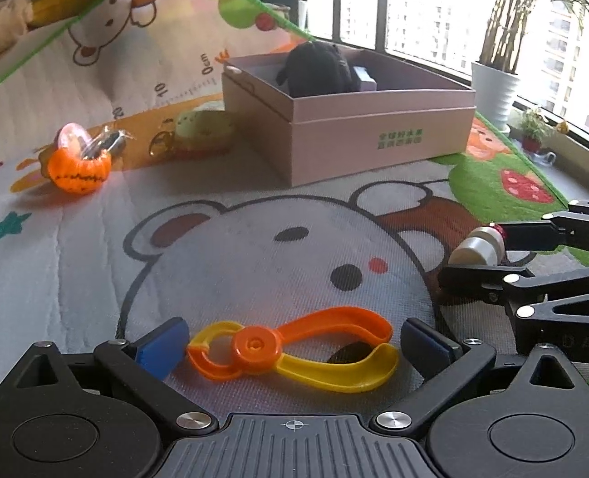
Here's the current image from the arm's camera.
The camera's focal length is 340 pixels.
Next, the distance between the orange pumpkin toy at (79, 168) and the box at (351, 118). Use cm.
Answer:
roughly 21.1 centimeters
Tell me the distance between the green plush keychain at (202, 129) and pixel (305, 99). Use cm.
Answer:
roughly 11.3 centimeters
Nearer to camera: the orange pumpkin toy at (79, 168), or the green plush keychain at (202, 129)?
Answer:
the orange pumpkin toy
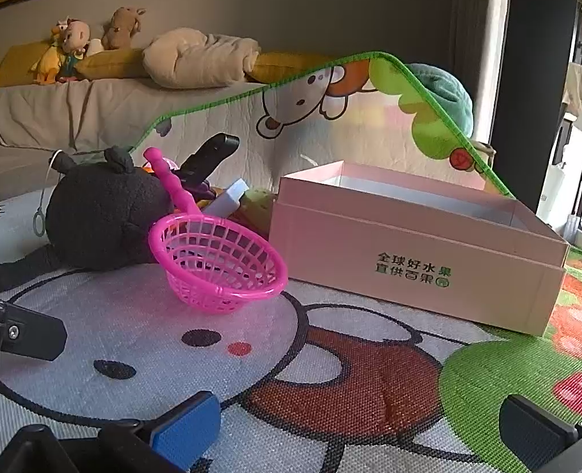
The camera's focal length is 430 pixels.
Next, the distance between pixel (173, 452) and the open pink box at (421, 248). Use cm.
Answer:
roughly 20.1 centimeters
Tell me the distance between pixel (473, 458) and pixel (112, 332). Use cm.
Answer:
roughly 17.5 centimeters
Nearer to camera: the open pink box at (421, 248), or pixel (350, 144)?
Answer:
the open pink box at (421, 248)
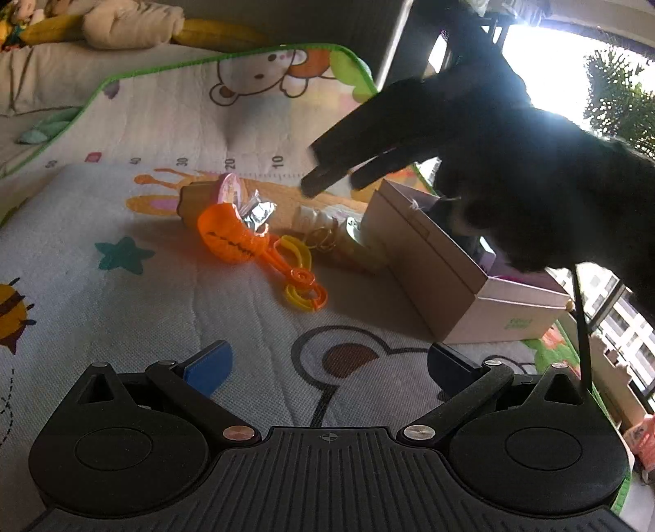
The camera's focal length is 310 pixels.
Next, the distance between the foil packet at (257, 213) and the orange toy scoop at (229, 237). Use cm.
Answer:
roughly 5.9 centimeters
Tell me the distance between pixel (223, 254) and the cartoon play mat at (122, 310). Use cm.
Answer:
roughly 8.1 centimeters
Nearer to camera: the cartoon play mat at (122, 310), or pixel (282, 116)?
Answer:
the cartoon play mat at (122, 310)
